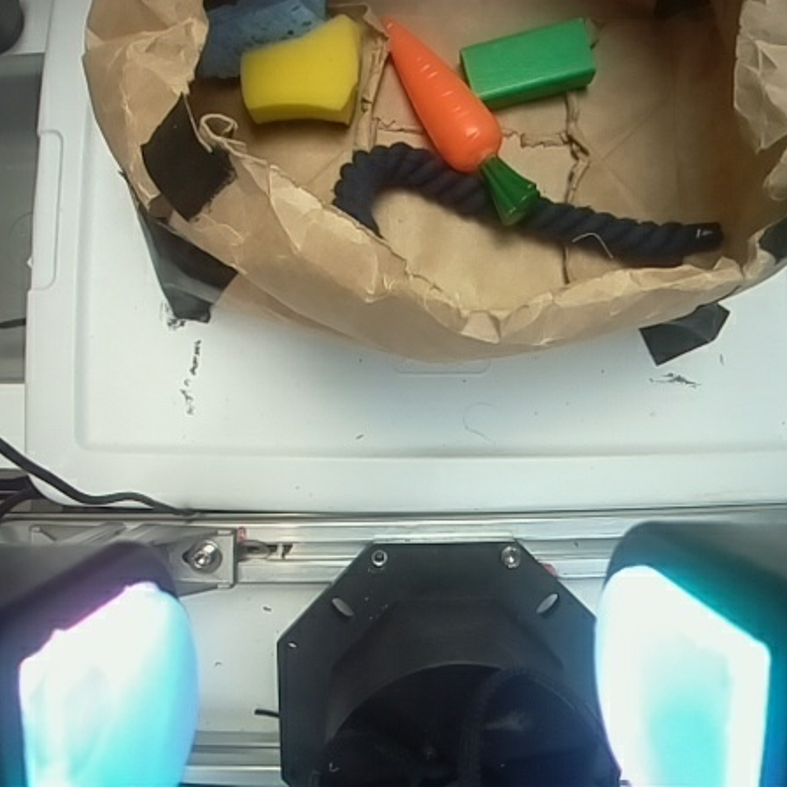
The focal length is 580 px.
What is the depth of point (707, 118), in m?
0.27
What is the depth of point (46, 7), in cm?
31.0
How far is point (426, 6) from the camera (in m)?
0.29
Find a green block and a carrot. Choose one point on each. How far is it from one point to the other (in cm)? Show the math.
Green block: at (531, 63), depth ≈ 27.2 cm
Carrot: at (447, 99), depth ≈ 26.6 cm
Difference in the image plane ≈ 4.7 cm
Depth difference = 27.2 − 26.6 = 0.6 cm
Total distance = √(difference in the image plane² + depth difference²) = √(4.7² + 0.6²) = 4.7 cm
